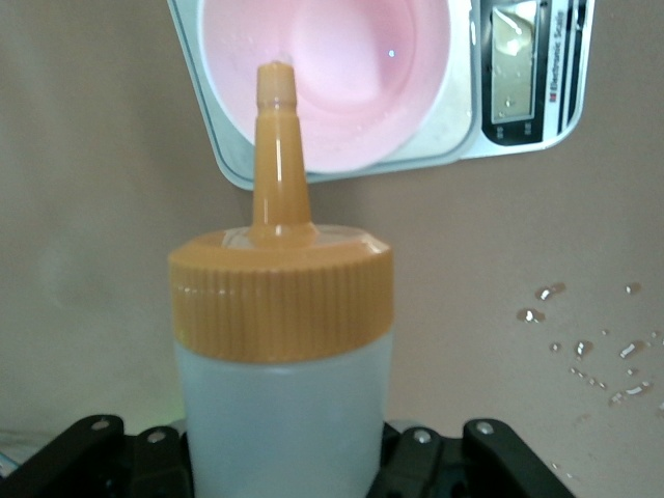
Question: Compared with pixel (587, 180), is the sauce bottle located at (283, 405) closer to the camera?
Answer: yep

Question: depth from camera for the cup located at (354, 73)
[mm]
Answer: 197 millimetres, roughly.

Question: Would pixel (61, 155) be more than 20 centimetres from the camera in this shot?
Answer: yep

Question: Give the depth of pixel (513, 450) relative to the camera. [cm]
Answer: Roughly 9.7 centimetres from the viewpoint.

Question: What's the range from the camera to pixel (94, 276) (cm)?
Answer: Estimated at 33.1 centimetres.

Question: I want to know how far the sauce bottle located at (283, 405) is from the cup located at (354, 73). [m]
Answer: About 0.170 metres, straight-line.

